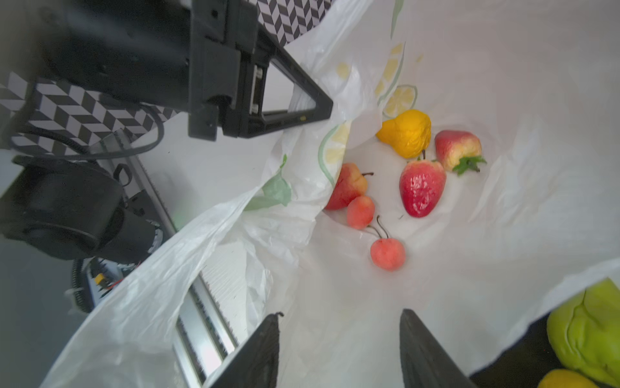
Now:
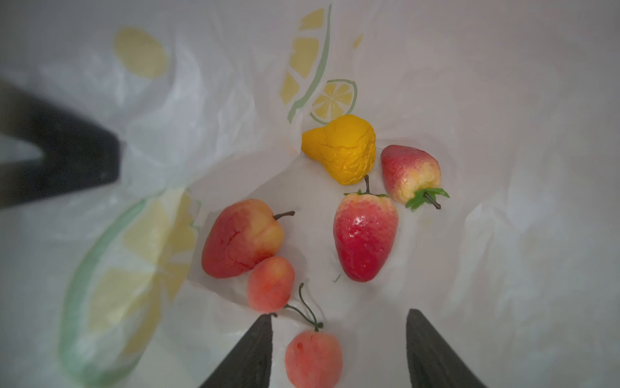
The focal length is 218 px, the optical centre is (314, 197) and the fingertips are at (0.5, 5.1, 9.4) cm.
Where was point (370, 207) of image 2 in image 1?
[426, 166]
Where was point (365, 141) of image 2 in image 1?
[423, 126]
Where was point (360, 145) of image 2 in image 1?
[419, 128]
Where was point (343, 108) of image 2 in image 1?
[406, 106]
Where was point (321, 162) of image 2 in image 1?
[390, 144]
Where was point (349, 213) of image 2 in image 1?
[411, 171]
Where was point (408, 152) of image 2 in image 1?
[455, 133]
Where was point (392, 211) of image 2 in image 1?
[442, 170]
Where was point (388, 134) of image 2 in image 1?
[440, 122]
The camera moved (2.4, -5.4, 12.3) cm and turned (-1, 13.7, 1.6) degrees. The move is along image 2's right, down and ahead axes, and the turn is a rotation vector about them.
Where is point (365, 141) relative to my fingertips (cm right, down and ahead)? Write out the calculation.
Match in image 1: (423, 126)
Lens distortion: small, but non-square pixels can throw off triangulation
Estimated depth ≈ 22.5 cm
Right of the camera ≈ 5.2 cm
Down from the camera ≈ -5.4 cm
From the fingertips = (right, down, depth) - fingertips = (5.2, -5.4, 22.5) - (0.5, 5.1, 9.4) = (4.7, -10.5, 13.1) cm
Between the fingers? no
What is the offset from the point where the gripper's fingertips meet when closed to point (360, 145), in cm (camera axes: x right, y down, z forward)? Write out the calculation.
Match in image 1: (419, 128)
Lens distortion: small, but non-square pixels can throw off triangulation
Estimated depth ≈ 22.3 cm
Right of the camera ≈ 4.6 cm
Down from the camera ≈ -4.9 cm
From the fingertips = (right, down, depth) - fingertips = (4.6, -4.9, 22.3) - (0.5, 5.1, 9.4) = (4.1, -10.0, 12.9) cm
Between the fingers? no
